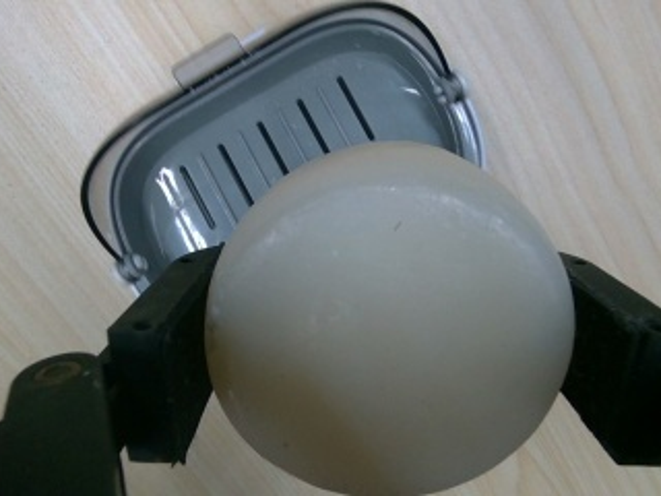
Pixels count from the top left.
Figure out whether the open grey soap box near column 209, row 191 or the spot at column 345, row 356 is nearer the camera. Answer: The spot at column 345, row 356
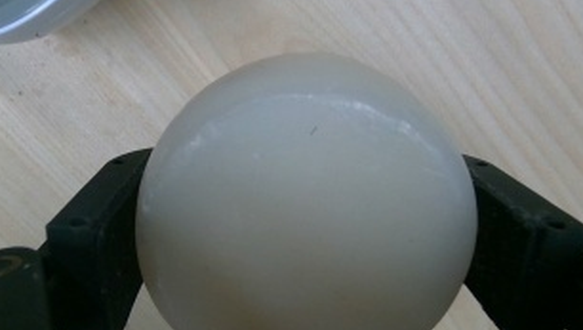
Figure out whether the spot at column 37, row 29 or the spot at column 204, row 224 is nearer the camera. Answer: The spot at column 204, row 224
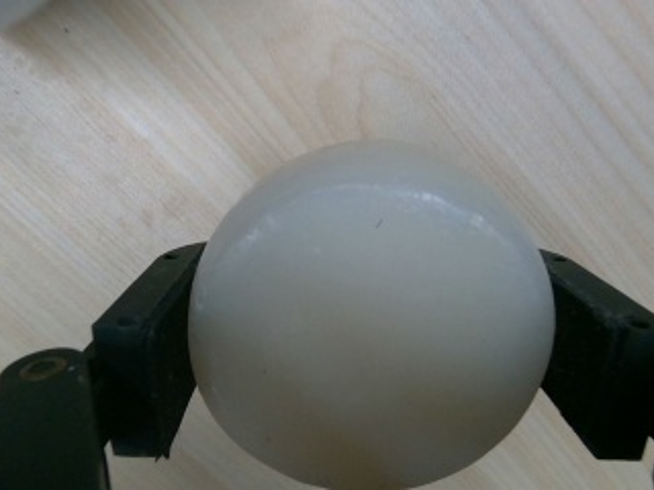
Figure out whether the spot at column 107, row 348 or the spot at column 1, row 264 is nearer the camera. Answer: The spot at column 107, row 348
